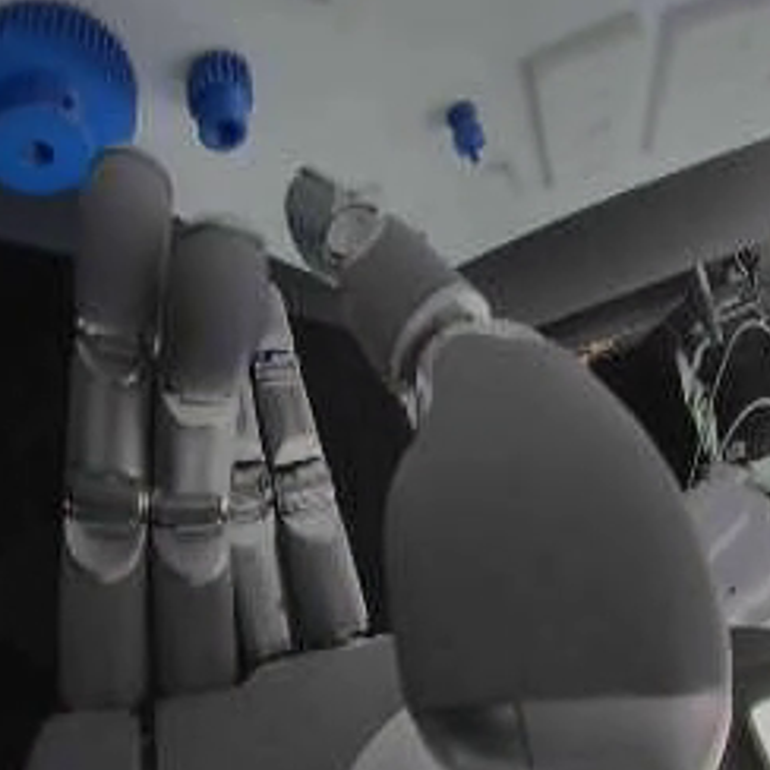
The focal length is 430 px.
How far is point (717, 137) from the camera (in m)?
0.207
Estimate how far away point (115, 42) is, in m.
0.094
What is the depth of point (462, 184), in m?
0.225
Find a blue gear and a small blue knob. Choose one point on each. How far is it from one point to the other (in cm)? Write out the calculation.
Blue gear: pixel (36, 93), depth ≈ 8.2 cm
Small blue knob: pixel (219, 99), depth ≈ 11.1 cm
Offset in the image plane ≈ 4.4 cm
Depth offset = 11.1 - 8.2 = 2.9 cm
Distance = √(offset in the image plane² + depth offset²) = √(4.4² + 2.9²) = 5.3 cm
